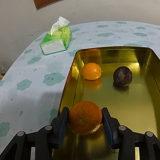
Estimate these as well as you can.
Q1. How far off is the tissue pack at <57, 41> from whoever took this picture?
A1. approximately 11.9 inches

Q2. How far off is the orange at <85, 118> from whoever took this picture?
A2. approximately 3.8 inches

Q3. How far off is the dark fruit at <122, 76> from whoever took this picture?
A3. approximately 6.5 inches

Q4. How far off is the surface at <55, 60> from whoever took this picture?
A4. approximately 11.7 inches

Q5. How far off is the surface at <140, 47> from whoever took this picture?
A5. approximately 6.7 inches

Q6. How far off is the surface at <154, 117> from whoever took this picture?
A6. approximately 4.6 inches

